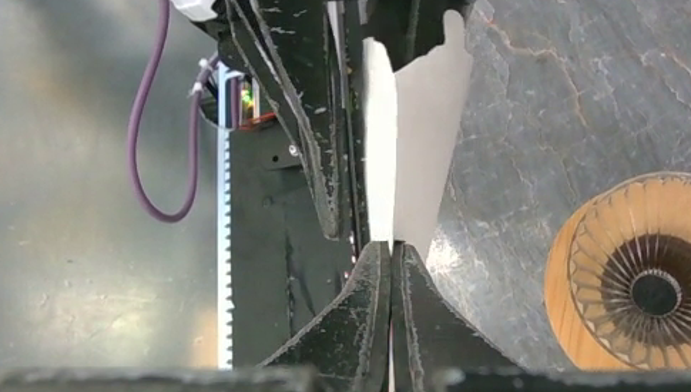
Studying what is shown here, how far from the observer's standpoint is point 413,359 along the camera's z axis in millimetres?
81

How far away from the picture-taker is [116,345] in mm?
571

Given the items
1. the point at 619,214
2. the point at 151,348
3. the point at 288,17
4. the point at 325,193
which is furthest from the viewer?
the point at 151,348

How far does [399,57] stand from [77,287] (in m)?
0.535

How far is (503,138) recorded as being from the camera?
20.31 inches

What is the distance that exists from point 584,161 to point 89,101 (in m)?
0.506

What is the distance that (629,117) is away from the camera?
0.486 meters

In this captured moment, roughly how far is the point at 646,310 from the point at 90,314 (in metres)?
0.483

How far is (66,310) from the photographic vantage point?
60.0 centimetres

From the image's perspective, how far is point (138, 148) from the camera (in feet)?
2.072

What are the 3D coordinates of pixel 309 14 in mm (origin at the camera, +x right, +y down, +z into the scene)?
(-8, -43, 145)

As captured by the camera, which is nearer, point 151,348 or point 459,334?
point 459,334

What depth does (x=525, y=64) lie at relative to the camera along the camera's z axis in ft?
1.737

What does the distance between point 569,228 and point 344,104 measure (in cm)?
21.3

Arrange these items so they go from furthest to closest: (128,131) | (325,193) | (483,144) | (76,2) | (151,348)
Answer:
(76,2)
(128,131)
(151,348)
(483,144)
(325,193)

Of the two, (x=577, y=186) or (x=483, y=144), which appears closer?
(x=577, y=186)

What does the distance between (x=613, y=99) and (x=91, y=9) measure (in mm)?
569

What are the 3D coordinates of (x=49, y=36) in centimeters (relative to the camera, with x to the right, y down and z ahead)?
(-33.4, -18.1, 72.1)

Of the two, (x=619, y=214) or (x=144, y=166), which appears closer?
(x=619, y=214)

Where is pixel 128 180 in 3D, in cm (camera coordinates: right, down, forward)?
(-21.1, -1.6, 62.4)

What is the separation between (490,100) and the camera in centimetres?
53.0

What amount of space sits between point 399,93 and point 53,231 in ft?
1.866

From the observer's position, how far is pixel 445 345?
85 mm
